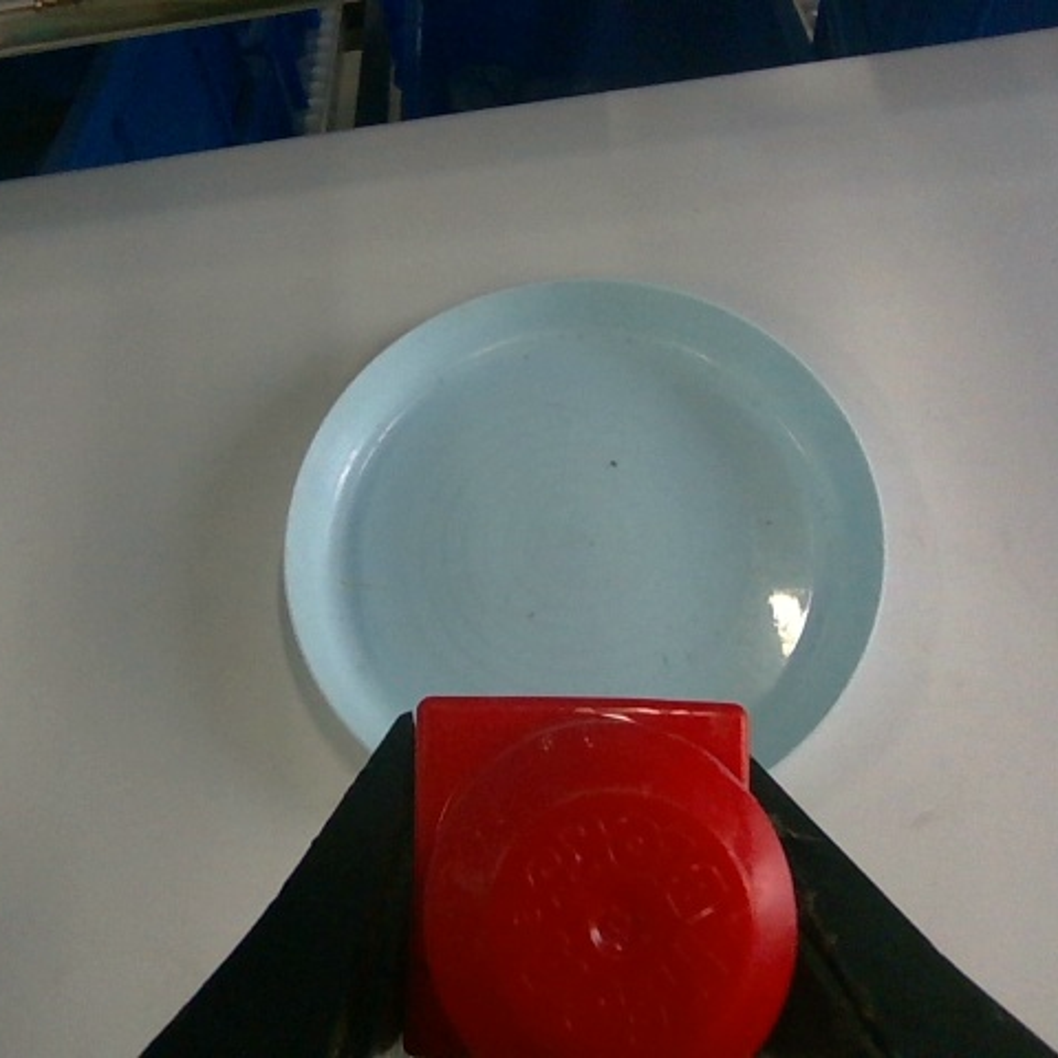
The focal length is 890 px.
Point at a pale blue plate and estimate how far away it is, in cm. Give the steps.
Location: (585, 490)
Edges: (292, 505), (879, 531)
Span in pixels = √((879 − 292)² + (531 − 505)²) = 588 px
Real span ≈ 18.5 cm
Depth = focal length × real span ÷ span in pixels = 890 × 18.5 ÷ 588 = 28.0 cm
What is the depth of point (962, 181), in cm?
33.5
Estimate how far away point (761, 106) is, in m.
0.362
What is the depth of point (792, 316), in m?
0.317
